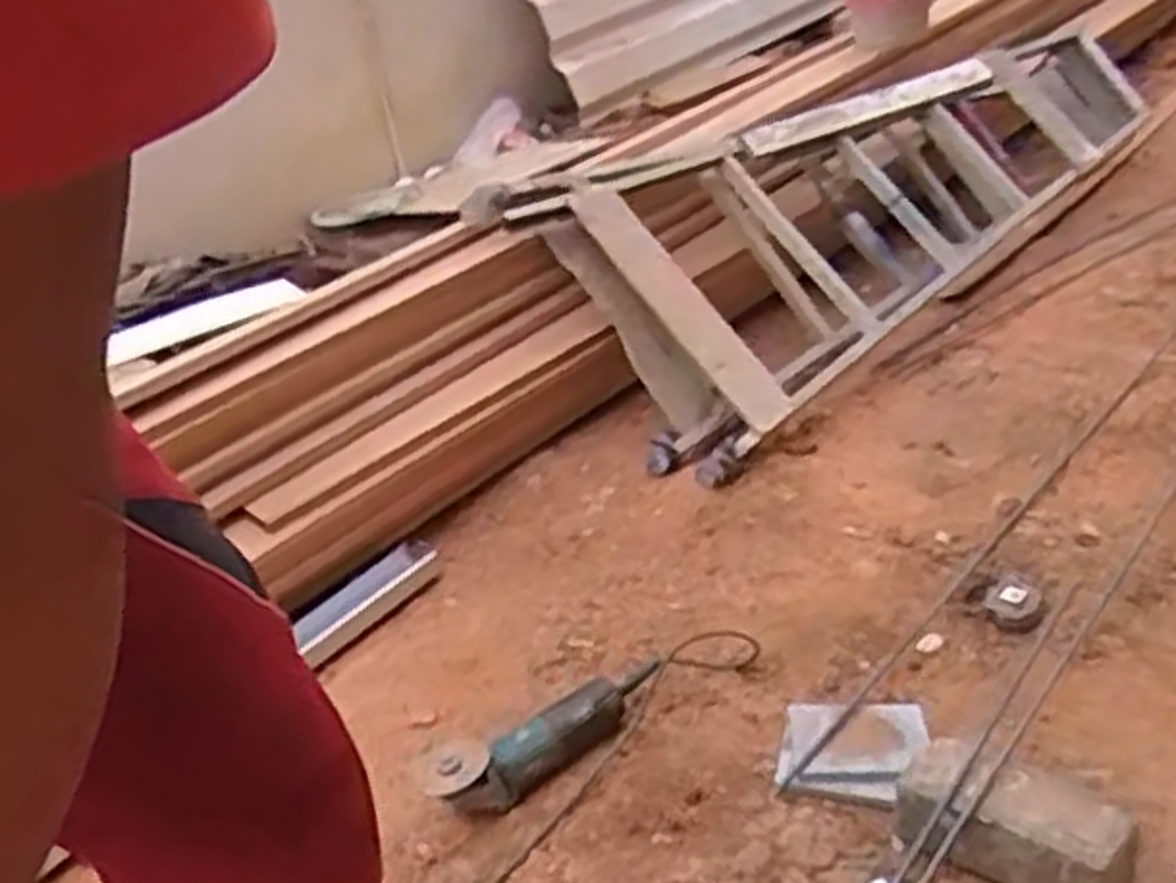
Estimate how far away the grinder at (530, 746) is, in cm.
140.3
